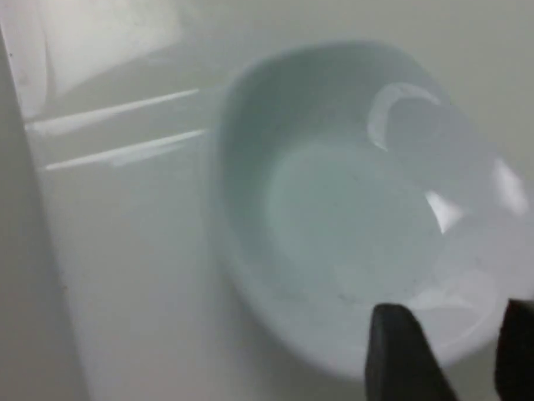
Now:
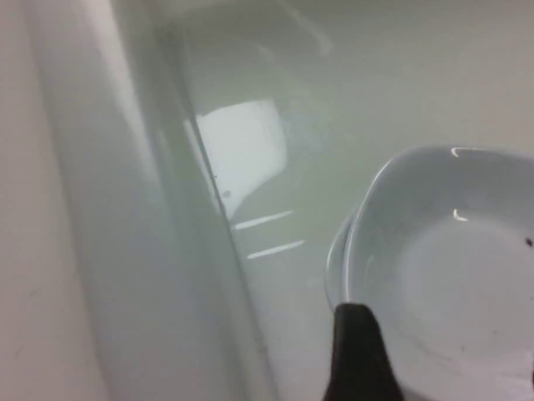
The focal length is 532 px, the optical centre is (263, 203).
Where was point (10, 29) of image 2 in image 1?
out of view
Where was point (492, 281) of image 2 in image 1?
[349, 203]
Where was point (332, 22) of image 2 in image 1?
out of view
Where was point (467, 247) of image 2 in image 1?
[326, 163]
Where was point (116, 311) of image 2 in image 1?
out of view
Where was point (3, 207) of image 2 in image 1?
out of view
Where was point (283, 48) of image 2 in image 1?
out of view
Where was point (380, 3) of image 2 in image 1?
out of view
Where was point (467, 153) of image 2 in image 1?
[340, 48]
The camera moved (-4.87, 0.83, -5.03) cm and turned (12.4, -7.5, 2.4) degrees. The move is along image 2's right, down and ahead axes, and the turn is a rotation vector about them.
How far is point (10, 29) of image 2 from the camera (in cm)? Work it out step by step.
Match in image 1: out of view, so can't triangulate
Depth by eye ≈ 36.4 cm
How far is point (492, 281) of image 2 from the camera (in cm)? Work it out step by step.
Match in image 1: (349, 203)
Lens distortion: small
Without the rotation = (349, 203) rotated by (-12.4, 7.5, -2.4) degrees = (428, 317)
Shift in x = 428 - 492 = -64 px
Pixels from centre = 428 - 263 = 165 px
Depth = (focal length * move right - pixels from centre * move ahead) / shift = (532 * (-4.87) - 165 * (-5.03)) / (-64) = (-2590.84 - (-829.95)) / (-64) = -1760.89 / (-64) = 27.5 cm
